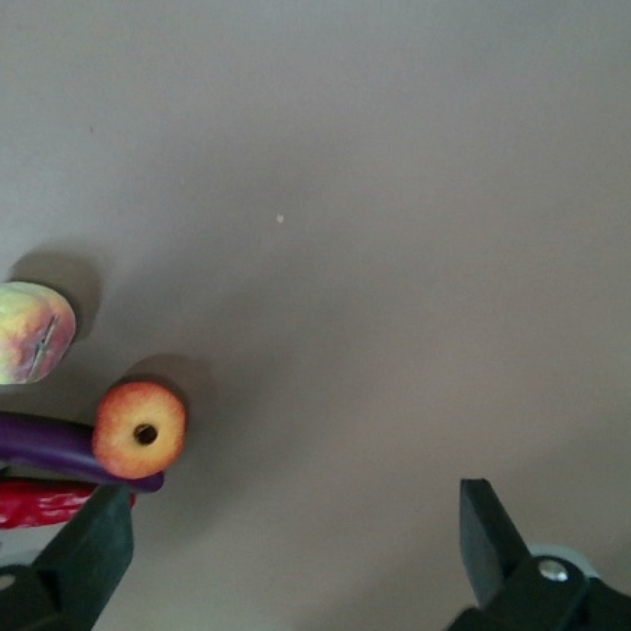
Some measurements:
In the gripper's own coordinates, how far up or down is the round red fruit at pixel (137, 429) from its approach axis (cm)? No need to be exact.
down 8 centimetres
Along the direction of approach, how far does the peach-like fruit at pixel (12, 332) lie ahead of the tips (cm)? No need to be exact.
22 centimetres
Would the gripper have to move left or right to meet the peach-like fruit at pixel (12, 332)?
left
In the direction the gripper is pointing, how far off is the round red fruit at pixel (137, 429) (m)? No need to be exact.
0.25 metres
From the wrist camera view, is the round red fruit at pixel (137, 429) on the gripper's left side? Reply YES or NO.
YES
